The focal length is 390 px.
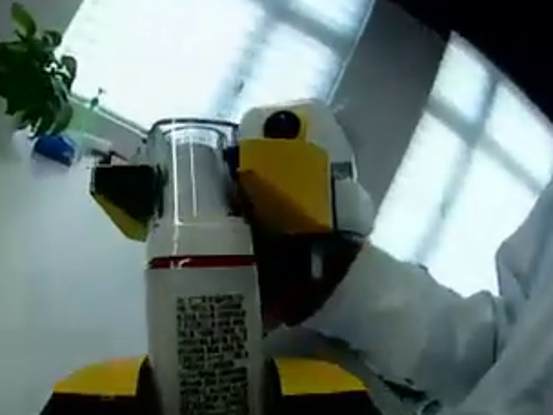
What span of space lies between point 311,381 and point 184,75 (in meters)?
2.462

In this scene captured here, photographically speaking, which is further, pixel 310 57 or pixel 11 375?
pixel 310 57

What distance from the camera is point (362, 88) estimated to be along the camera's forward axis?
2554 mm

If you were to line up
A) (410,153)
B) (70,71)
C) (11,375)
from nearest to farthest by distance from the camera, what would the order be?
(11,375) < (70,71) < (410,153)

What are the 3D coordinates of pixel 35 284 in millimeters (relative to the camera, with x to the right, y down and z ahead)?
(-283, 98, 389)

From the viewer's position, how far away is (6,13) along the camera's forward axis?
1888mm

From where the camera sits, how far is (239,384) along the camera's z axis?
9.2cm

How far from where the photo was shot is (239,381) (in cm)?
9.2

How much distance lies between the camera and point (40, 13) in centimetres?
196.5

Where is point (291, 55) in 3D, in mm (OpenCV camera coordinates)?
(128, -1009, 2445)

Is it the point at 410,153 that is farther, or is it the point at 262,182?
the point at 410,153

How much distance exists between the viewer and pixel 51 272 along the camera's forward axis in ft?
1.440

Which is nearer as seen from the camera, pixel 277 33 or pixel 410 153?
pixel 277 33

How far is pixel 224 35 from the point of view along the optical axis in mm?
2327

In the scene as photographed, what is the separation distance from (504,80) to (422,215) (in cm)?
140.5

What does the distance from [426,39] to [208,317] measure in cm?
308.4

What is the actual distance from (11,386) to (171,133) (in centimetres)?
27.1

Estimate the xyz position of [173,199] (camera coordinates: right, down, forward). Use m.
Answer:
(-0.028, -0.002, 0.101)

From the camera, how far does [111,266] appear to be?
0.576 m

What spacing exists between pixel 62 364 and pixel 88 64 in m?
2.374

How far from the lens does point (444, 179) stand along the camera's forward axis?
9.062ft

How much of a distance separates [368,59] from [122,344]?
8.508 ft

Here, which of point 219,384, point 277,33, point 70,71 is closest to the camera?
point 219,384
